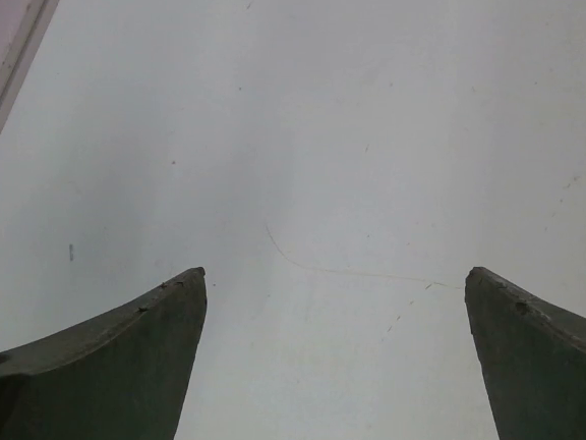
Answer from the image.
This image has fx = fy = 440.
range to the spot at pixel (97, 275) = 35 cm
distance camera to the spot at pixel (314, 195) = 36 cm
nearer of the spot at pixel (225, 292) and the spot at pixel (227, 8) = the spot at pixel (225, 292)
camera range to the spot at pixel (291, 278) = 35 cm
the spot at pixel (19, 212) depth = 37 cm
